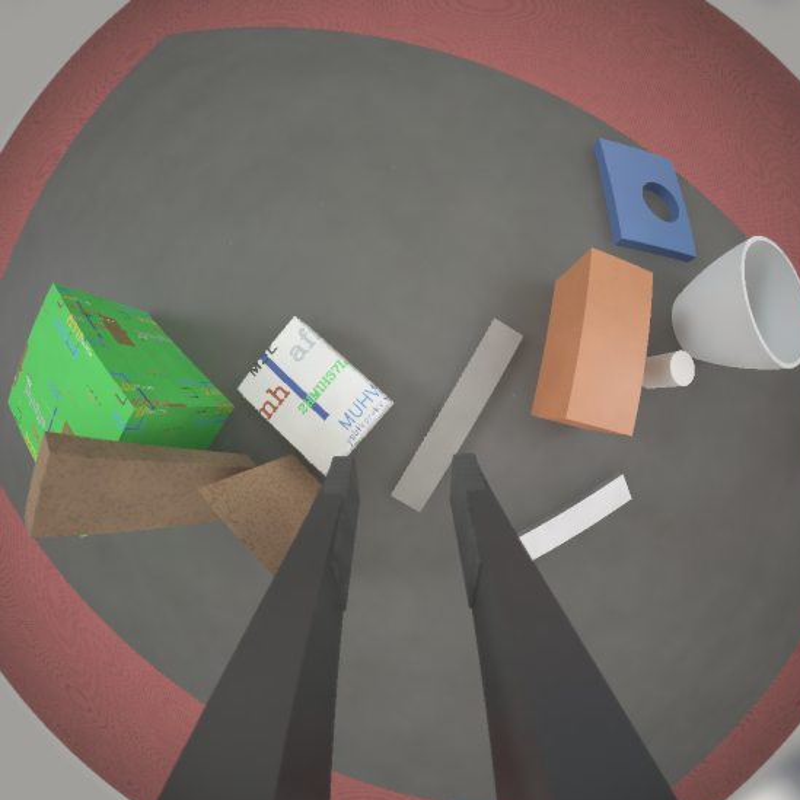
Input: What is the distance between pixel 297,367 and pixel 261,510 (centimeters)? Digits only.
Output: 6.5
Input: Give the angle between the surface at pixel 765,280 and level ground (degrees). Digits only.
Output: 84
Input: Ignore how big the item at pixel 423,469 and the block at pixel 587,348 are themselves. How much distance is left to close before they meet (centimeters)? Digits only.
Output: 1.3
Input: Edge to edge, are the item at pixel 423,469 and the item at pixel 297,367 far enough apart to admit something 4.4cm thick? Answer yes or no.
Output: No.
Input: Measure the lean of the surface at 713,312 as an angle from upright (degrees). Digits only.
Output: 6
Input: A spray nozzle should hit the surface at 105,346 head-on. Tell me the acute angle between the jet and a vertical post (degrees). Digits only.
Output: 90
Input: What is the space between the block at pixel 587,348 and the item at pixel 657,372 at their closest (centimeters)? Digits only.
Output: 2.4
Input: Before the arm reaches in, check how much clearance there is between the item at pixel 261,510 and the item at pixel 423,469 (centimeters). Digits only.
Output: 2.3
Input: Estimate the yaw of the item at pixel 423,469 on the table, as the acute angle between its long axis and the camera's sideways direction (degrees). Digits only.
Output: 60
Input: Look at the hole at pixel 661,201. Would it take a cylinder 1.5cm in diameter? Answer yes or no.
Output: Yes.
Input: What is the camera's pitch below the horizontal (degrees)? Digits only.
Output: 86
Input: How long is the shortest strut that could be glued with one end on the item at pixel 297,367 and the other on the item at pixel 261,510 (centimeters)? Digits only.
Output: 0.9
